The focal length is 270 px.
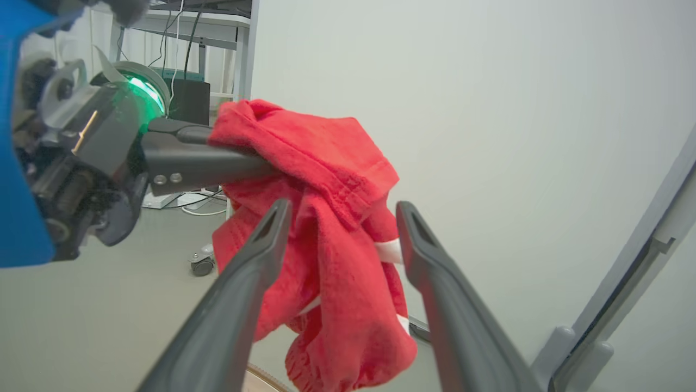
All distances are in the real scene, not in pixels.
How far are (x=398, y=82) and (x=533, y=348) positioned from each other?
0.703m

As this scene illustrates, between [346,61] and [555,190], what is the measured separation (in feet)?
1.758

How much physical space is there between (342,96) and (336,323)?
62.8cm

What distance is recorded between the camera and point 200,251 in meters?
0.824

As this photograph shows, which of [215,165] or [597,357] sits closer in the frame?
[215,165]

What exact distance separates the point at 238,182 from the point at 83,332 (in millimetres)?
784

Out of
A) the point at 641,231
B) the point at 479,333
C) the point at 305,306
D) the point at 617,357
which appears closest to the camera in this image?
the point at 479,333

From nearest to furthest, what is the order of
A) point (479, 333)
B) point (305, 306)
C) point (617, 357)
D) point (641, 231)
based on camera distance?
1. point (479, 333)
2. point (305, 306)
3. point (641, 231)
4. point (617, 357)

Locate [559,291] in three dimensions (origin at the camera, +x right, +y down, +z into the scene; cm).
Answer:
(46.5, 21.0, 55.7)

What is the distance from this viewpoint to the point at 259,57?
0.743 metres

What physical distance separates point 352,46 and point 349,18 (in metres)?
0.062

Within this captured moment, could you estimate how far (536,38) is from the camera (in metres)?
0.470

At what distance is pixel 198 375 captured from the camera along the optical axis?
5.1 cm

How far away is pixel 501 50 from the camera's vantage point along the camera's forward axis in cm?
50.0

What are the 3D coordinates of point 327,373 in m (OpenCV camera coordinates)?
(-0.009, 0.086, 0.126)

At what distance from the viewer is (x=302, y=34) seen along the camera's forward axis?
66.9cm

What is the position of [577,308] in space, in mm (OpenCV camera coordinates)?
(500, 246, 549)

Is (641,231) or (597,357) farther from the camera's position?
(597,357)

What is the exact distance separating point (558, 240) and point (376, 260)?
0.595 metres

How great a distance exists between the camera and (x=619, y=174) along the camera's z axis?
1.527ft

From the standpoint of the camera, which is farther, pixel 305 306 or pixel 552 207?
pixel 552 207

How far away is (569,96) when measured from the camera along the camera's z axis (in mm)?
471

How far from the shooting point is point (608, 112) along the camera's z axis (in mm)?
451
